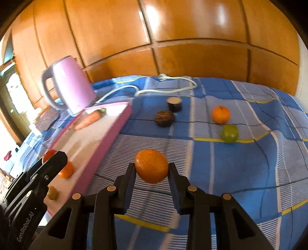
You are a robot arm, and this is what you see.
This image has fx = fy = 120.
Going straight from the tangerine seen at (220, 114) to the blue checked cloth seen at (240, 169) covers 11.2 cm.
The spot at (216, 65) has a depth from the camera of 35.3 cm.
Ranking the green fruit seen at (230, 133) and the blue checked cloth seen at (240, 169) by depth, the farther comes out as the green fruit.
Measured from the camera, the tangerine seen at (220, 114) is 20.1 cm away.
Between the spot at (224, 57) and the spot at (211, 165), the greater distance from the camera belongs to the spot at (224, 57).
